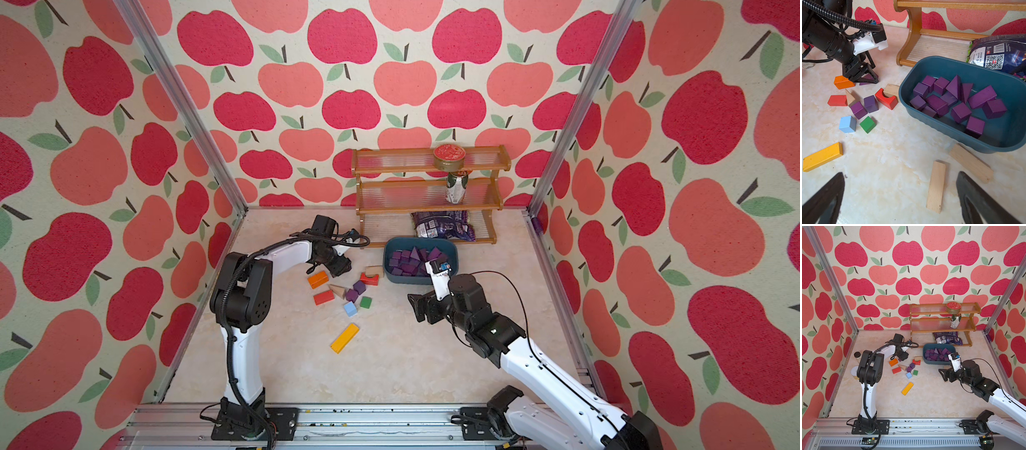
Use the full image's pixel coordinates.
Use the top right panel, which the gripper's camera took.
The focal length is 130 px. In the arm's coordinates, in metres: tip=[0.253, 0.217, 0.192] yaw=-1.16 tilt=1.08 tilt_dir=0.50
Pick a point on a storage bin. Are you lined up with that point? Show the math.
Storage bin: at (1021, 123)
Spot straight below the gripper: (915, 192)
Error right in the picture ≈ 0.197 m
Error up in the picture ≈ 0.093 m
Picture right, in the arm's axes = (cos(yaw), sin(yaw)) = (cos(-1.16), sin(-1.16)) = (0.399, -0.917)
Picture up, in the arm's axes = (-sin(yaw), cos(yaw)) = (0.917, 0.399)
Move = error right × picture right + error up × picture up = 0.197 × (0.399, -0.917) + 0.093 × (0.917, 0.399) = (0.164, -0.144) m
New position = tip + move = (0.253, 0.217) + (0.164, -0.144) = (0.417, 0.073) m
Distance to move = √(0.164² + (-0.144)²) = 0.218 m
Lined up (within 0.02 m)? 0.218 ≥ 0.02, so no
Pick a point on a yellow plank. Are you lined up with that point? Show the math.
Yellow plank: at (822, 156)
Spot straight below the gripper: (915, 192)
Error right in the picture ≈ -0.213 m
Error up in the picture ≈ 0.068 m
Picture right, in the arm's axes = (cos(yaw), sin(yaw)) = (cos(-1.16), sin(-1.16)) = (0.399, -0.917)
Picture up, in the arm's axes = (-sin(yaw), cos(yaw)) = (0.917, 0.399)
Move = error right × picture right + error up × picture up = -0.213 × (0.399, -0.917) + 0.068 × (0.917, 0.399) = (-0.023, 0.222) m
New position = tip + move = (0.253, 0.217) + (-0.023, 0.222) = (0.230, 0.439) m
Distance to move = √((-0.023)² + 0.222²) = 0.223 m
Lined up (within 0.02 m)? 0.223 ≥ 0.02, so no
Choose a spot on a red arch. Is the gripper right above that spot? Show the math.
Red arch: at (886, 98)
Spot straight below the gripper: (915, 192)
Error right in the picture ≈ -0.062 m
Error up in the picture ≈ 0.197 m
Picture right, in the arm's axes = (cos(yaw), sin(yaw)) = (cos(-1.16), sin(-1.16)) = (0.399, -0.917)
Picture up, in the arm's axes = (-sin(yaw), cos(yaw)) = (0.917, 0.399)
Move = error right × picture right + error up × picture up = -0.062 × (0.399, -0.917) + 0.197 × (0.917, 0.399) = (0.156, 0.135) m
New position = tip + move = (0.253, 0.217) + (0.156, 0.135) = (0.409, 0.352) m
Distance to move = √(0.156² + 0.135²) = 0.206 m
Lined up (within 0.02 m)? 0.206 ≥ 0.02, so no
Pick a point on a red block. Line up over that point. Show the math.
Red block: at (837, 100)
Spot straight below the gripper: (915, 192)
Error right in the picture ≈ -0.219 m
Error up in the picture ≈ 0.219 m
Picture right, in the arm's axes = (cos(yaw), sin(yaw)) = (cos(-1.16), sin(-1.16)) = (0.399, -0.917)
Picture up, in the arm's axes = (-sin(yaw), cos(yaw)) = (0.917, 0.399)
Move = error right × picture right + error up × picture up = -0.219 × (0.399, -0.917) + 0.219 × (0.917, 0.399) = (0.113, 0.288) m
New position = tip + move = (0.253, 0.217) + (0.113, 0.288) = (0.366, 0.505) m
Distance to move = √(0.113² + 0.288²) = 0.309 m
Already lined up (within 0.02 m)? 0.309 ≥ 0.02, so no
